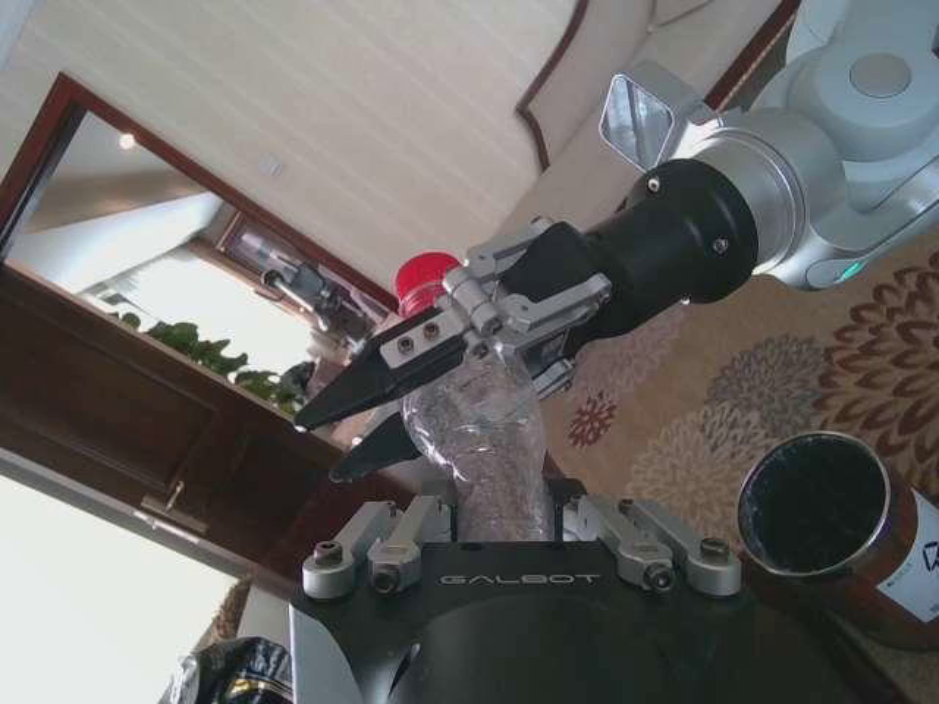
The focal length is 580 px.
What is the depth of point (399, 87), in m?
2.343
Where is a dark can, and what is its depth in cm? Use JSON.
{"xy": [829, 519], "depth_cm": 92.6}
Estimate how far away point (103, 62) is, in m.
2.153
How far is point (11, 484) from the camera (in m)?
1.848
